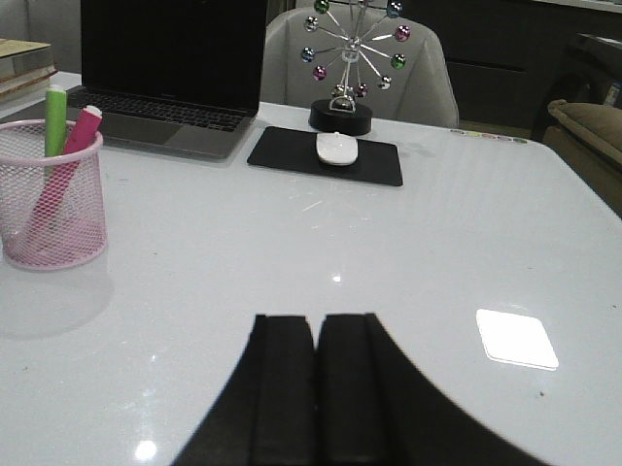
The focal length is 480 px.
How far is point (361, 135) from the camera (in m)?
0.789
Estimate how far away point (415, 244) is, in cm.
49.8
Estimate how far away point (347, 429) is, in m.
0.080
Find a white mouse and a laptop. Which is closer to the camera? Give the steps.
White mouse: pixel (337, 149), depth ~ 65.2 cm
Laptop: pixel (171, 67), depth ~ 78.6 cm
Comparison: 65.2 < 78.6
Closer: white mouse
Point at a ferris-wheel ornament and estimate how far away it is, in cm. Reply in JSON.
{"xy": [340, 114], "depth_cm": 77.2}
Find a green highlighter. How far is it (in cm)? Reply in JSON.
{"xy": [54, 96], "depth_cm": 40.0}
